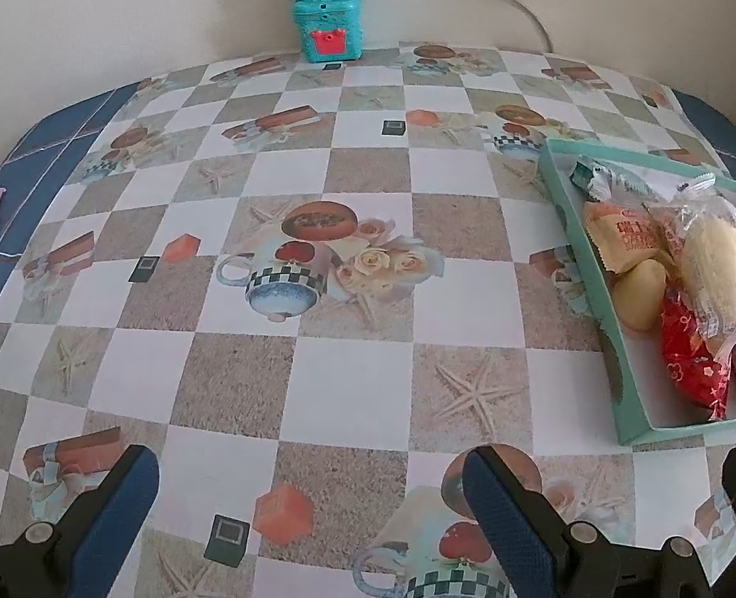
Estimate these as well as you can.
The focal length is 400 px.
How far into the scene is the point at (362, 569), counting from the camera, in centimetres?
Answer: 15.4 centimetres.
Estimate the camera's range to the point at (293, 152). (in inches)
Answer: 13.0 inches.
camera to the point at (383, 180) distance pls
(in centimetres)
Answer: 30.0 centimetres.
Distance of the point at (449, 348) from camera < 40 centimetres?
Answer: Yes.
